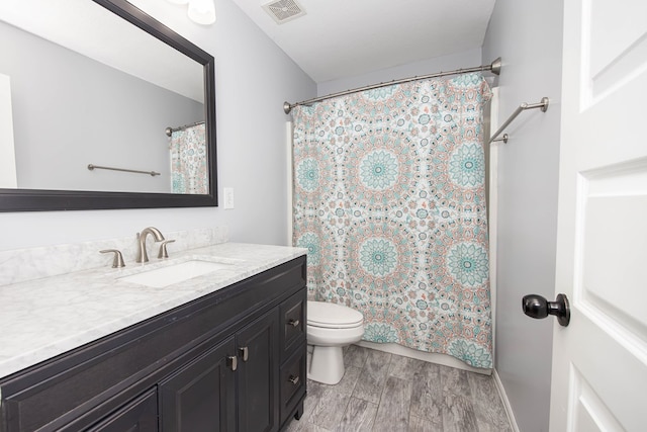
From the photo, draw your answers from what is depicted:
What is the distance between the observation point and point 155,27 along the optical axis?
3.83 feet

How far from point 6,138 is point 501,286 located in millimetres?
2240

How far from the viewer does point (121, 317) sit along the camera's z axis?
56 centimetres

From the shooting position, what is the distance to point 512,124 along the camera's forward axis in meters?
1.33

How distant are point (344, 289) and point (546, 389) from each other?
1286 millimetres

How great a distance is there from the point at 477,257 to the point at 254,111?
1757 millimetres

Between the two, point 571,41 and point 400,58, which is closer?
point 571,41

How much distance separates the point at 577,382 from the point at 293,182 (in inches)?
78.6

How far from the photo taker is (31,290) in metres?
0.72

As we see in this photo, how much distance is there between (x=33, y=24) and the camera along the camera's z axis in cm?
86

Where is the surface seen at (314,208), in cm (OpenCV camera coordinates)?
(-7, -6, 214)

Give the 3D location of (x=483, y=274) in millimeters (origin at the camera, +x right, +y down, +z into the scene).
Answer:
(1008, 369, 1637)

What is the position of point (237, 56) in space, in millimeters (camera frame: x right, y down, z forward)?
(-541, -1000, 1629)

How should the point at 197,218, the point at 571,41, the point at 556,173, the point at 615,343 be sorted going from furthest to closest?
the point at 197,218, the point at 556,173, the point at 571,41, the point at 615,343

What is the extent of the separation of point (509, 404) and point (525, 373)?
0.37m

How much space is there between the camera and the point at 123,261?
1021mm

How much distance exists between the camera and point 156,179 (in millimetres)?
1202

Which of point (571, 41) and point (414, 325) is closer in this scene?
point (571, 41)

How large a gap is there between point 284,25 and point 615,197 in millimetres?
2028

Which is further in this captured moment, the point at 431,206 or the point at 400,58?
the point at 400,58

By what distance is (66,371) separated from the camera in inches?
18.9

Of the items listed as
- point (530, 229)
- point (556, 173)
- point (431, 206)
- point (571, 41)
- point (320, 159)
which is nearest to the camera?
point (571, 41)

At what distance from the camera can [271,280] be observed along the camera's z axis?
1088 millimetres
